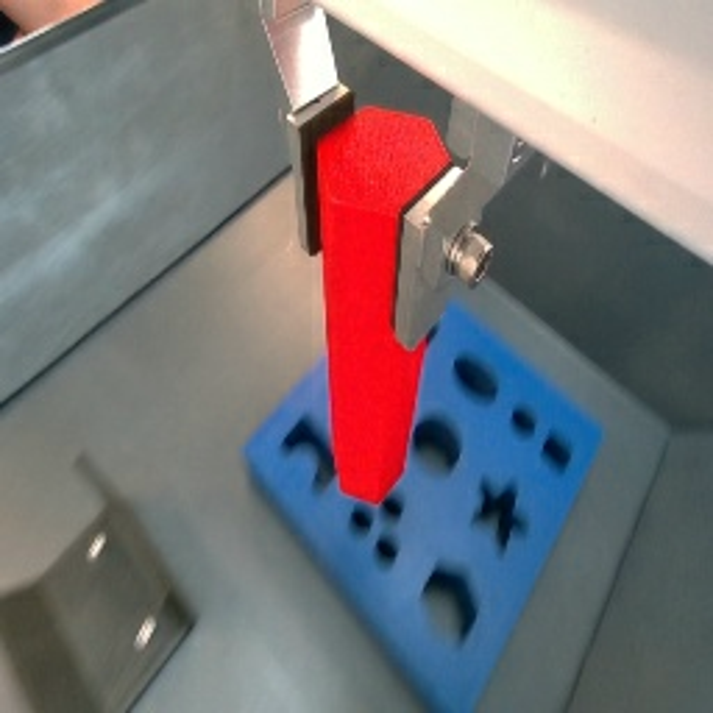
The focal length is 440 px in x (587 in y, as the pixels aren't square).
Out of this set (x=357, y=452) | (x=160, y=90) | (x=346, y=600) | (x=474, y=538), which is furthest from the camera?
(x=160, y=90)

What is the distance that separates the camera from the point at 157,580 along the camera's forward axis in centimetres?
31.5

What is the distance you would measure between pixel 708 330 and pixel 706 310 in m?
0.015

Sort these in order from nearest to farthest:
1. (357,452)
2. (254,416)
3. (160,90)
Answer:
1. (357,452)
2. (254,416)
3. (160,90)

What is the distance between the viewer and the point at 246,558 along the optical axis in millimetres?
383

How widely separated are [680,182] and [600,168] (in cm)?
1.2

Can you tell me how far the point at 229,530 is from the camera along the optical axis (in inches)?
15.49

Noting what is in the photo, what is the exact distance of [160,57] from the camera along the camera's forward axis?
1.658 feet

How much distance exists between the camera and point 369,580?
32.9 cm

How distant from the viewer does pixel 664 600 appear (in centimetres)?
33.6

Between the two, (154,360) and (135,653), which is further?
(154,360)

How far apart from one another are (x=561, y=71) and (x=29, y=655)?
0.427m

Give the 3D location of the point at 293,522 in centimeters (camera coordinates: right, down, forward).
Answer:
(-4.4, 10.1, 35.2)

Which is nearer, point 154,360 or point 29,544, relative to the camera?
point 29,544

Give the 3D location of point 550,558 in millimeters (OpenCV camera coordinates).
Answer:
(180, 136, 386)

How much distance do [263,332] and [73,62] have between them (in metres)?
0.296

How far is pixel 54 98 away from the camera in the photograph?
45.5 cm

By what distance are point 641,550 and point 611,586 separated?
0.035 m

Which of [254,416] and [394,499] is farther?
[254,416]

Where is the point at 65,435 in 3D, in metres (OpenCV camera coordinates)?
(-0.283, 0.060, 0.430)

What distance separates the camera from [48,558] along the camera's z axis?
0.381 meters

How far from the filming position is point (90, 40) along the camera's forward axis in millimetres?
468

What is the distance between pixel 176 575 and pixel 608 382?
45.5cm
